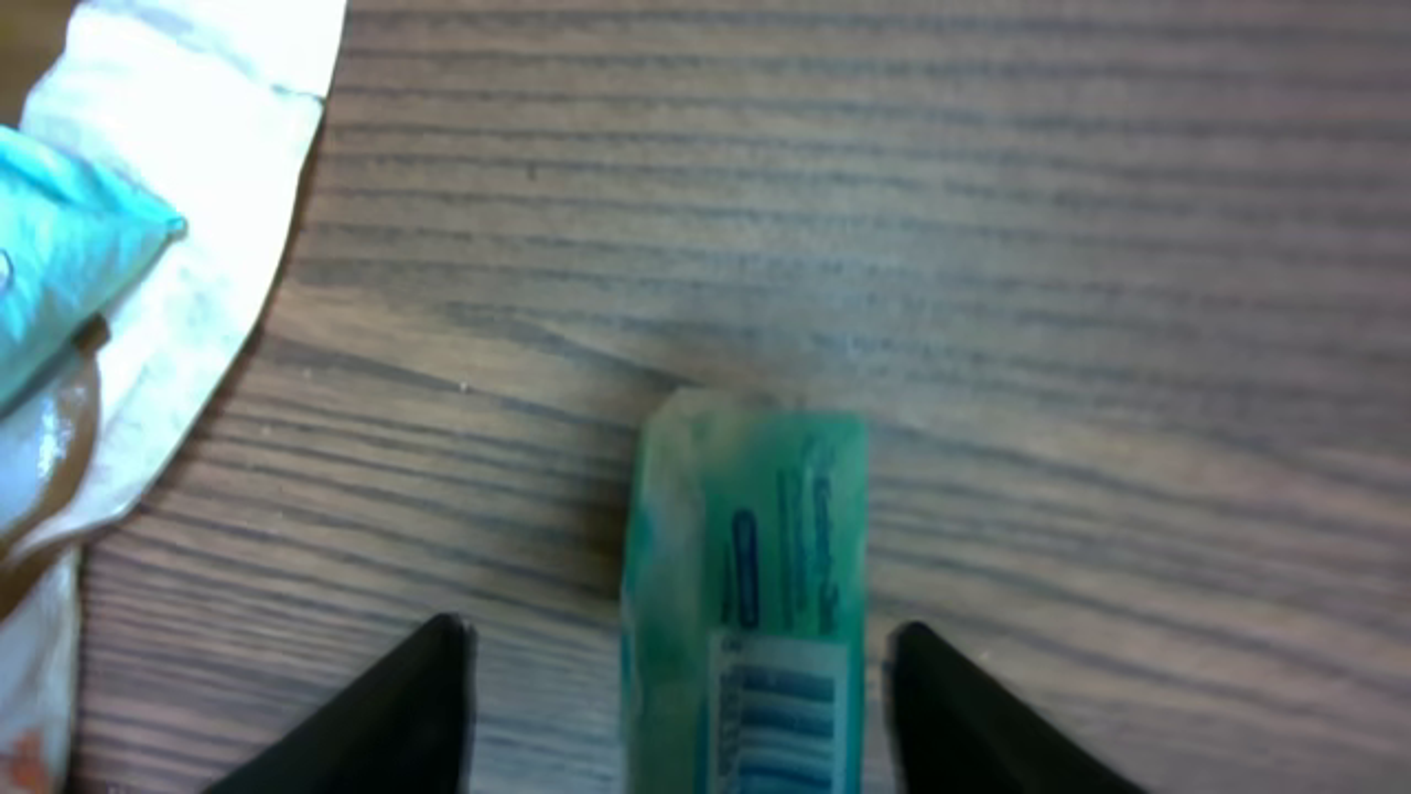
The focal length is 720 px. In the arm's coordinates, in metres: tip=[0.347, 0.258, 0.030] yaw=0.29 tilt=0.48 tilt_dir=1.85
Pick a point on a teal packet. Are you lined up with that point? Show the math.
Teal packet: pixel (746, 521)
Going straight down, the gripper lands at: (697, 656)
Error right in the picture ≈ 0.006 m
Error up in the picture ≈ 0.019 m
Picture right, in the arm's axes = (cos(yaw), sin(yaw)) = (cos(0.29), sin(0.29)) = (0.958, 0.286)
Picture up, in the arm's axes = (-sin(yaw), cos(yaw)) = (-0.286, 0.958)
Move = error right * picture right + error up * picture up = 0.006 * (0.958, 0.286) + 0.019 * (-0.286, 0.958) = (0.000, 0.020) m
Goal = tip + move = (0.347, 0.258) + (0.000, 0.020) = (0.347, 0.278) m
Distance to move = sqrt(0.000^2 + 0.020^2) = 0.02000 m
Lined up (within 0.02 m)? 0.02000 >= 0.02, so no
